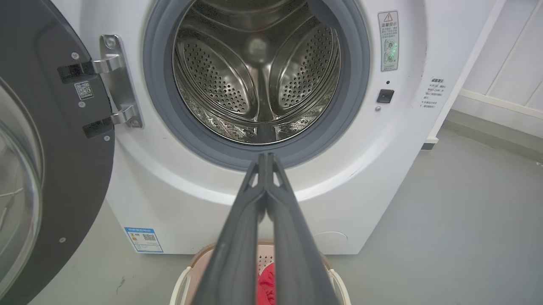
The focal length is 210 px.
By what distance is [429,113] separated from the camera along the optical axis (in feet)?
1.102

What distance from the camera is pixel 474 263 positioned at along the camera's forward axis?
59.5 centimetres

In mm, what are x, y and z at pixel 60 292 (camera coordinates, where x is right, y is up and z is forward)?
(-518, -362, 471)

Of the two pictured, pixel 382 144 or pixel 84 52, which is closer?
pixel 84 52

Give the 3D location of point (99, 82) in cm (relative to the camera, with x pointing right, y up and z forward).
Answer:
(-22.4, 8.3, 26.4)

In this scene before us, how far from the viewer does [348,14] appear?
271 millimetres

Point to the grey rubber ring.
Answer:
(355, 76)

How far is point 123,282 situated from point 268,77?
72.1 cm

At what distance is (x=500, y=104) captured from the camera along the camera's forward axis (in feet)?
4.455

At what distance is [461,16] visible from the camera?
25.8 cm

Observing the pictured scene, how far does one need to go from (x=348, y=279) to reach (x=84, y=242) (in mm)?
754

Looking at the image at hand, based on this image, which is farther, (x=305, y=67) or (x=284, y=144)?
(x=305, y=67)

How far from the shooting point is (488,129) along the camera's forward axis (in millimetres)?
1341

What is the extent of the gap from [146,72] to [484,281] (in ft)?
3.172

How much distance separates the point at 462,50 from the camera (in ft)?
0.922

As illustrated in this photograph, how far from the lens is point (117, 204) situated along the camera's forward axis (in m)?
0.431

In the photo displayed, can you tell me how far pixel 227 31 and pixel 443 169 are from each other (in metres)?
1.131

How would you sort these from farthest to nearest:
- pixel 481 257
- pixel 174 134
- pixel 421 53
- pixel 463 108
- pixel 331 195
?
pixel 463 108
pixel 481 257
pixel 331 195
pixel 174 134
pixel 421 53
